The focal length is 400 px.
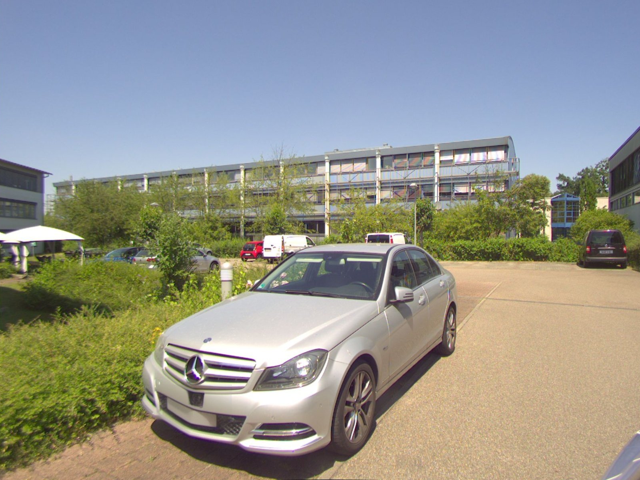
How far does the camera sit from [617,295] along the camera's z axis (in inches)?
400

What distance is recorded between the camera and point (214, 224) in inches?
1541

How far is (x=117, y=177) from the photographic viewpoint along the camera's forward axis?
52360 mm

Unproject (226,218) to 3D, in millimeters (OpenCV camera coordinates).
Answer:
(-11067, -2464, 47392)

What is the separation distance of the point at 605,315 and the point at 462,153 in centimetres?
3161

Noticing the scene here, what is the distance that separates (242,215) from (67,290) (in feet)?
101

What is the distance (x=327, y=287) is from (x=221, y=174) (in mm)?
43220

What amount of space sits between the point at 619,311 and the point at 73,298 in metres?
16.9

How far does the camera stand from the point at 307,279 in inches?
201

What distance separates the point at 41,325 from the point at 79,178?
35210mm

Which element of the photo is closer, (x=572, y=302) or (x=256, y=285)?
(x=256, y=285)

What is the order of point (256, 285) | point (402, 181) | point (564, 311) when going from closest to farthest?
1. point (256, 285)
2. point (564, 311)
3. point (402, 181)

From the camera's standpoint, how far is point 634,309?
26.6 ft

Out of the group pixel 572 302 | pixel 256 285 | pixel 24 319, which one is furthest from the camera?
pixel 24 319

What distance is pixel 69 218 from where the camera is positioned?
4430cm

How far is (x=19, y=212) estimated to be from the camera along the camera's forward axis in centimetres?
4597

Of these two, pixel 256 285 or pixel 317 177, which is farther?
pixel 317 177

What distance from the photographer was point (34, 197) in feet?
161

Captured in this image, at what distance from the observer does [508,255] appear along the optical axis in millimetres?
24578

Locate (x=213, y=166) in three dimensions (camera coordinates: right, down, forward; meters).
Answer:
(-13.77, -9.19, 51.61)

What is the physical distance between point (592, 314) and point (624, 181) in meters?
38.0

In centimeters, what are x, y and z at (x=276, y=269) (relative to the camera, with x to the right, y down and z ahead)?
(-48, 32, 448)

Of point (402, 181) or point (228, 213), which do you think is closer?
point (402, 181)
